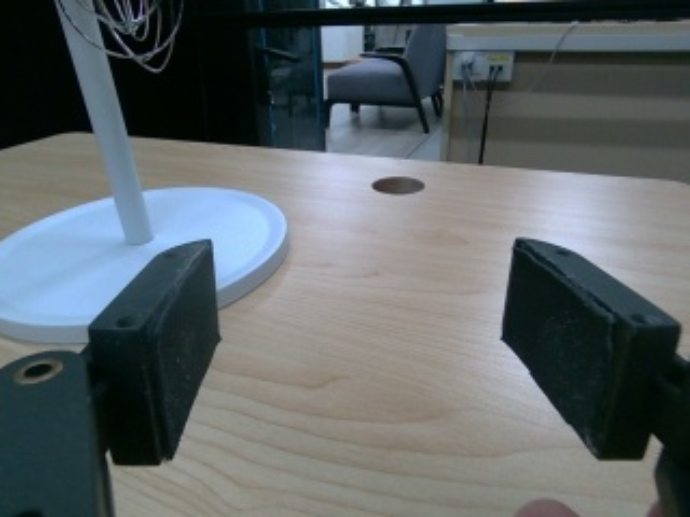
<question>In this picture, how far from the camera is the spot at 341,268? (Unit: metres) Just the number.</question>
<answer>0.309</answer>
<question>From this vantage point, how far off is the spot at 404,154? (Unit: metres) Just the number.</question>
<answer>2.881</answer>
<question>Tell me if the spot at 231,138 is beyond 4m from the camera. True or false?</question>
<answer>false</answer>
